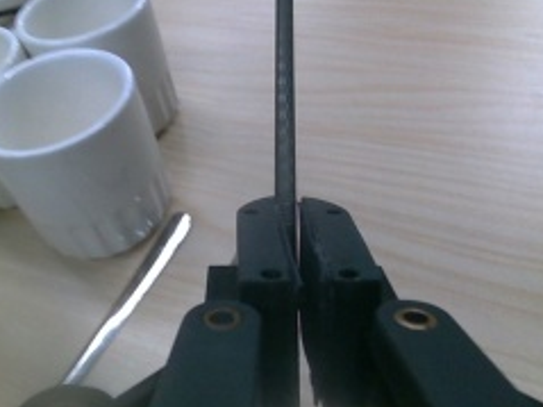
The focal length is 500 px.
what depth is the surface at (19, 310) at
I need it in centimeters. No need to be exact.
20 cm.
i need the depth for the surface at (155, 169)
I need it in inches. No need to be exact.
8 in.
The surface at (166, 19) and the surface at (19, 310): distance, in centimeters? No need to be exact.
23 cm.
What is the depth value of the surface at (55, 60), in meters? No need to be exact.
0.20 m.
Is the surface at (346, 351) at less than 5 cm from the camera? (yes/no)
No.
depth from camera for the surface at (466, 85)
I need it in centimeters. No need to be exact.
27 cm.
